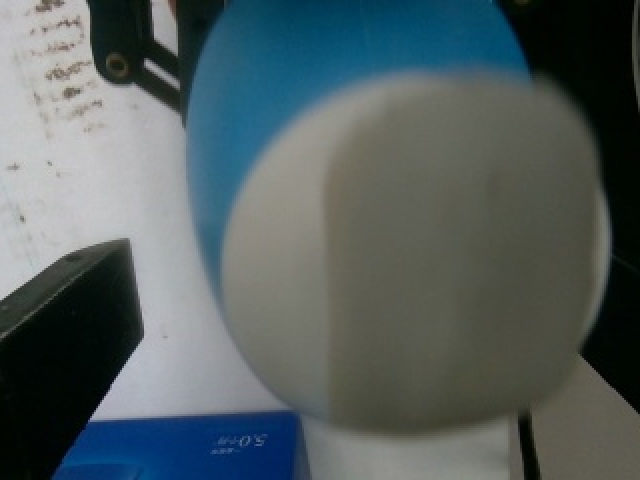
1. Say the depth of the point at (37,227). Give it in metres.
0.268 m
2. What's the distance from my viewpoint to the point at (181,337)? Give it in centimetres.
28.7 cm
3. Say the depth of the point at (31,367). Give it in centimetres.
6.2 cm
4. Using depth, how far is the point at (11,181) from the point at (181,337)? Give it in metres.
0.143 m
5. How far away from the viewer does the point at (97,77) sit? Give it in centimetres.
24.1 cm
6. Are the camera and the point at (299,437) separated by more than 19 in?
No
